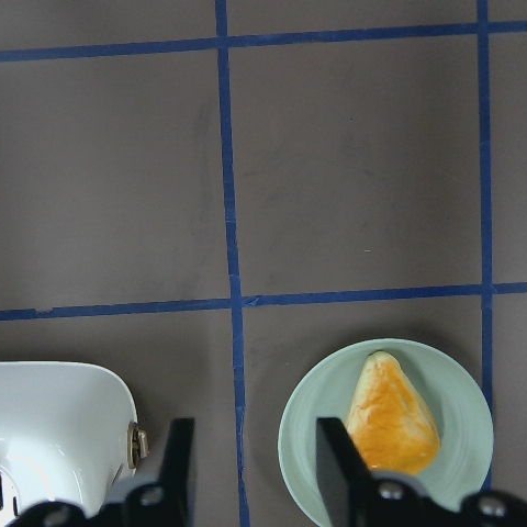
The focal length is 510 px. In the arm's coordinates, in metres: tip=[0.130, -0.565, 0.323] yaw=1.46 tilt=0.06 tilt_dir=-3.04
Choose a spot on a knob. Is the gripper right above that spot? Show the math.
Knob: at (136, 443)
Spot straight below the gripper: (236, 314)
Offset right in the image ≈ -0.090 m
Offset up in the image ≈ -0.107 m
Image right, in the arm's axes = (cos(yaw), sin(yaw)) = (cos(1.46), sin(1.46)) = (0.111, 0.994)
Image up, in the arm's axes = (-sin(yaw), cos(yaw)) = (-0.994, 0.111)
Move = offset right · image right + offset up · image up = -0.090 · (0.111, 0.994) + (-0.107) · (-0.994, 0.111) = (0.096, -0.101) m
Target = tip + move = (0.130, -0.565) + (0.096, -0.101) = (0.226, -0.666) m
Distance to move = √(0.096² + (-0.101)²) = 0.139 m
Lined up (within 0.02 m)? 0.139 ≥ 0.02, so no
